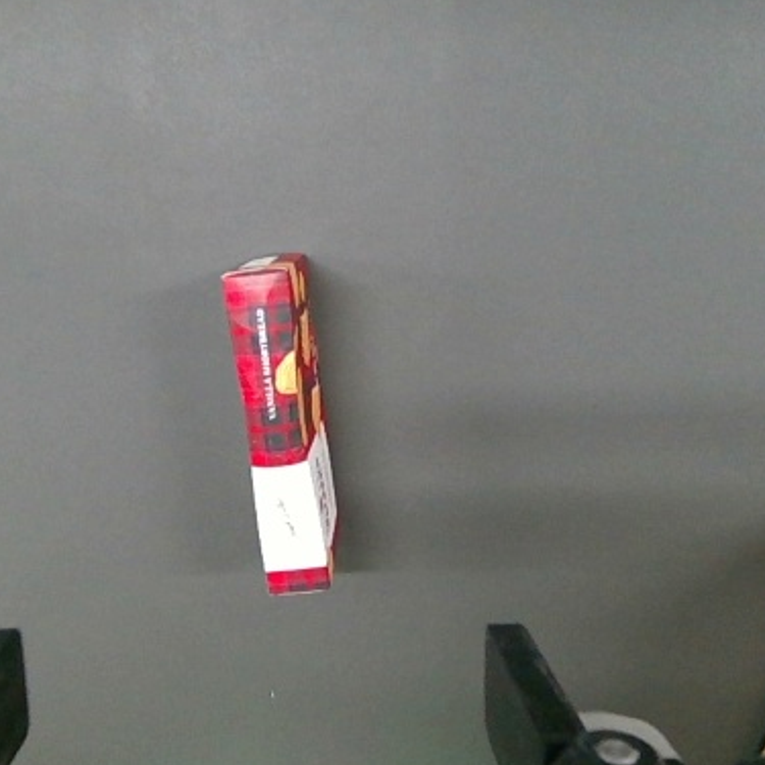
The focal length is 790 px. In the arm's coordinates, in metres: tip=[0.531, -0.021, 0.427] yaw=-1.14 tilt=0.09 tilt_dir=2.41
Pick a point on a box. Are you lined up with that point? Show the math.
Box: pixel (272, 331)
Spot straight below the gripper: (334, 333)
Offset right in the image: about -0.033 m
Offset up in the image: about 0.017 m
Image right, in the arm's axes = (cos(yaw), sin(yaw)) = (cos(-1.14), sin(-1.14)) = (0.418, -0.909)
Image up, in the arm's axes = (-sin(yaw), cos(yaw)) = (0.909, 0.418)
Move = offset right * image right + offset up * image up = -0.033 * (0.418, -0.909) + 0.017 * (0.909, 0.418) = (0.002, 0.037) m
New position = tip + move = (0.531, -0.021) + (0.002, 0.037) = (0.533, 0.016) m
Length of the move = sqrt(0.002^2 + 0.037^2) = 0.037 m
Lined up (within 0.02 m)? 0.037 >= 0.02, so no
